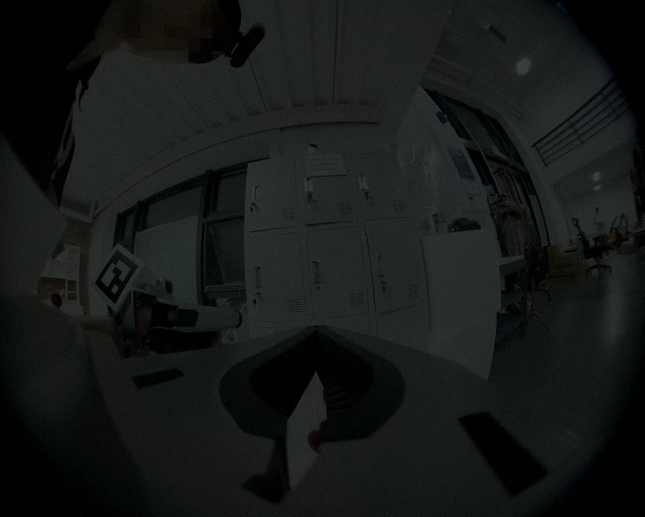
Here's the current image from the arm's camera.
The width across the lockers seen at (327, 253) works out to 26 cm.
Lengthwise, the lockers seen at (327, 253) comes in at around 42 cm.
